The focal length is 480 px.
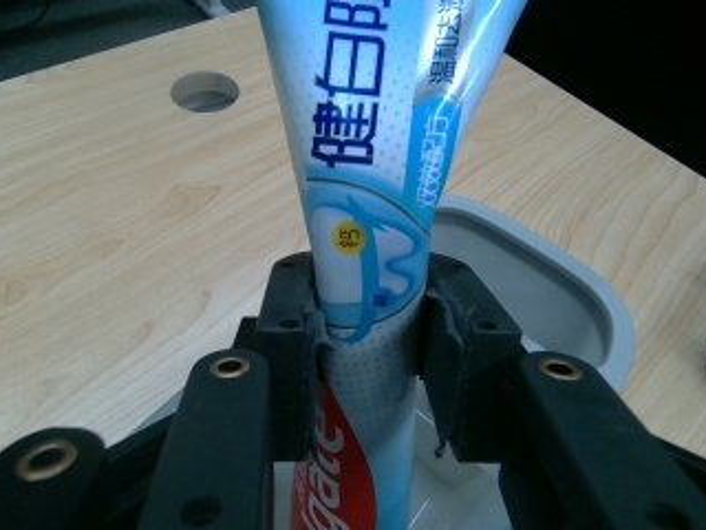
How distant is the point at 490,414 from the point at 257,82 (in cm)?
33.9

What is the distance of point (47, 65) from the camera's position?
51.46 inches

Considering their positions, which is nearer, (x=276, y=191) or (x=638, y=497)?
(x=638, y=497)

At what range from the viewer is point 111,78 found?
1.117ft

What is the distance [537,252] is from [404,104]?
3.62 inches

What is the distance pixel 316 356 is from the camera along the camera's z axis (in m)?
0.09

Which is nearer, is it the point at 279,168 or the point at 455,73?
the point at 455,73

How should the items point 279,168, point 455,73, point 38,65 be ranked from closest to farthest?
point 455,73 < point 279,168 < point 38,65

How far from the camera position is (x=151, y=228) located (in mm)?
269

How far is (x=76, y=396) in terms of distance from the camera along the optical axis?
8.26 inches

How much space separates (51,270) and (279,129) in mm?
172

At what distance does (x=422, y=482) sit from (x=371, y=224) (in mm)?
168

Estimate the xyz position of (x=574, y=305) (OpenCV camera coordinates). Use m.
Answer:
(0.065, 0.012, 0.145)

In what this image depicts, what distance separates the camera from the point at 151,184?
28.8 cm

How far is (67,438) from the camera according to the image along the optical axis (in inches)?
2.31

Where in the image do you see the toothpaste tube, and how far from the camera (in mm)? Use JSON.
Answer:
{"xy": [371, 166], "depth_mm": 73}

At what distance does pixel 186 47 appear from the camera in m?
0.38

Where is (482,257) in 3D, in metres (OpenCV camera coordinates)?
(0.042, -0.003, 0.160)
